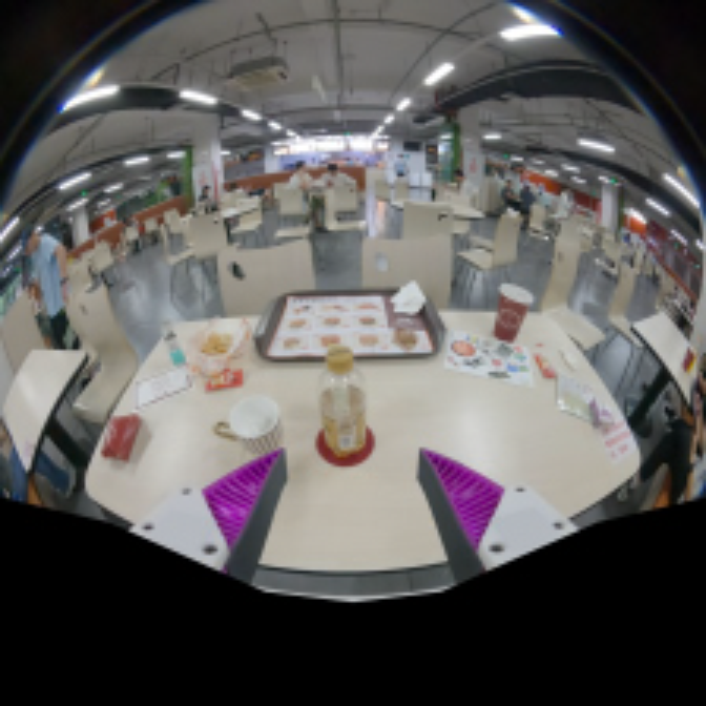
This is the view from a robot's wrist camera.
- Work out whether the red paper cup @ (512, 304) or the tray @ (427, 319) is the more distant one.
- The tray.
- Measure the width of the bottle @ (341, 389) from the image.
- 5.0 cm.
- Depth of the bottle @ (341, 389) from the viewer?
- 30.0 cm.
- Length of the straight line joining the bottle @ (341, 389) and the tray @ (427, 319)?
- 41.1 cm.
